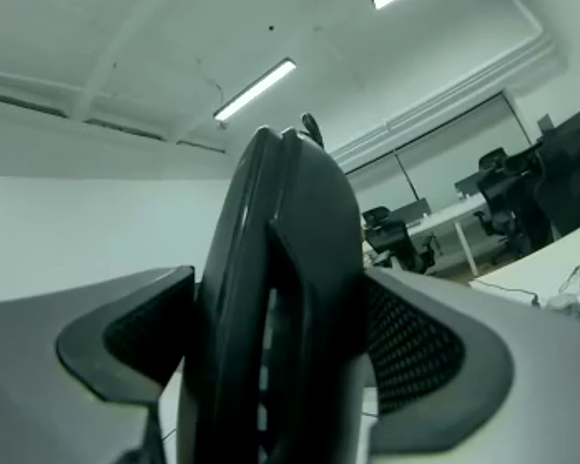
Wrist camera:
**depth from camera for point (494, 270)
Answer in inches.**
97.7 inches.

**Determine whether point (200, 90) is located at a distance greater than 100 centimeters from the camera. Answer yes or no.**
Yes.

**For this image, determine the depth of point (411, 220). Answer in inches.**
128.2 inches.

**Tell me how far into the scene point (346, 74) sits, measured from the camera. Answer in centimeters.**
331.3 centimeters.

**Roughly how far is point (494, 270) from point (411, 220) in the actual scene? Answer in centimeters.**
119.1 centimeters.

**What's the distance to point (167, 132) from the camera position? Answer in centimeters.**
359.0 centimeters.

